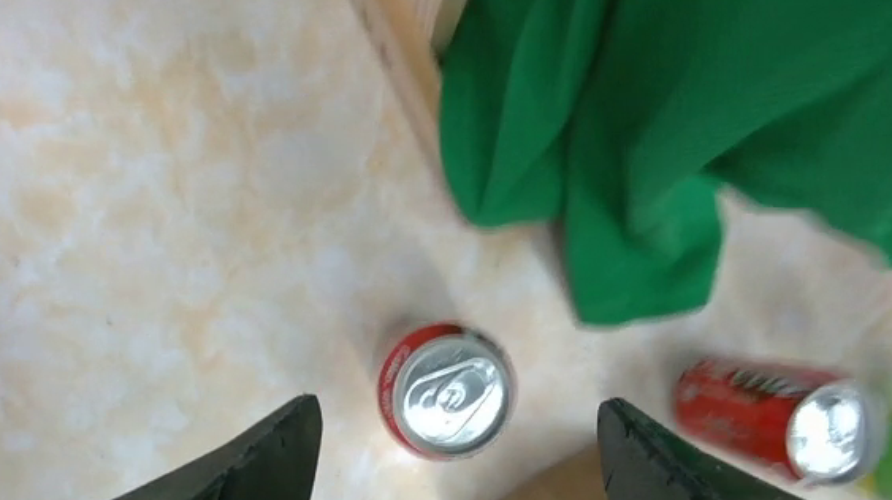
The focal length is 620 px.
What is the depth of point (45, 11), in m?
0.34
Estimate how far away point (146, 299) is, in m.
0.36
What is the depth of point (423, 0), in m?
0.31
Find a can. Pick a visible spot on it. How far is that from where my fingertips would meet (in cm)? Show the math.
Where the fingertips would meet: at (460, 414), depth ~ 14.9 cm
Can: at (446, 385), depth ~ 27.5 cm
Forward = object depth - fingertip depth = 27.5 - 14.9 = 12.6 cm
Right of the fingertips ~ -0.6 cm
Down from the fingertips ~ 0.3 cm
Straight-line distance = sqrt(forward**2 + right**2 + down**2) = sqrt(12.6**2 + (-0.6)**2 + 0.3**2) = 12.6 cm
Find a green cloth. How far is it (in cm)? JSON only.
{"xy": [569, 95], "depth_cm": 28.0}
